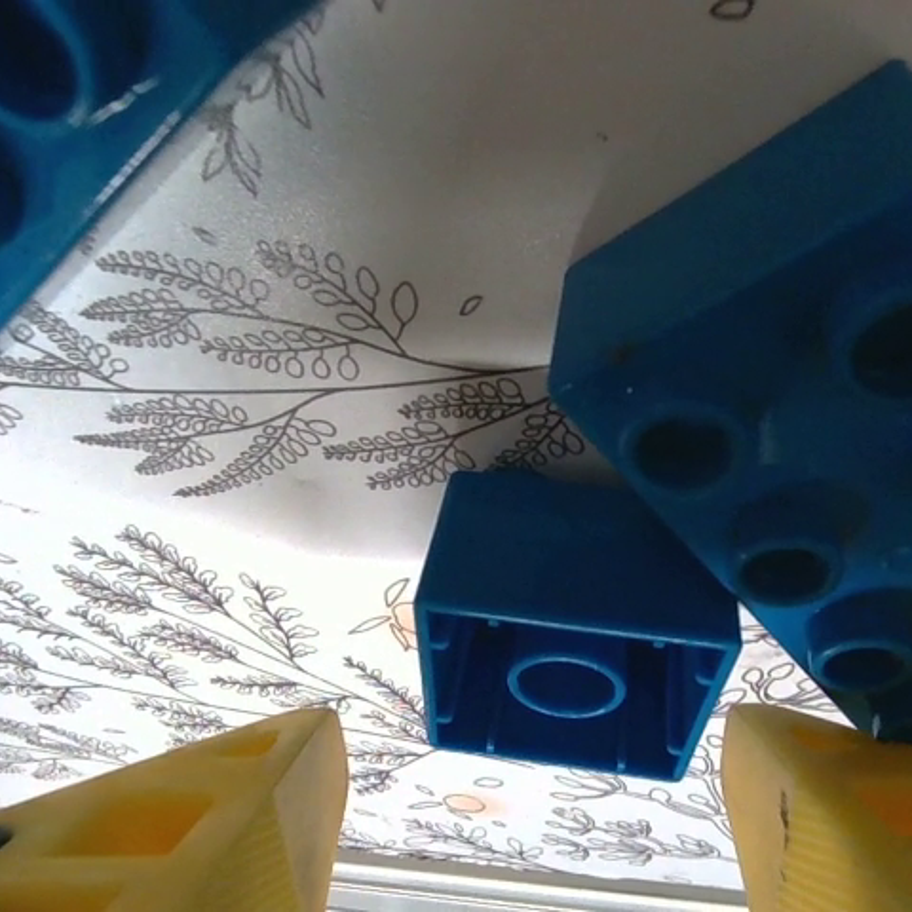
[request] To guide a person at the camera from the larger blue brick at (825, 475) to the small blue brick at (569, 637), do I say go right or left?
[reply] left
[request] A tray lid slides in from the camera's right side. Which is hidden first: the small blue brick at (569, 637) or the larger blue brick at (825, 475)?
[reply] the larger blue brick
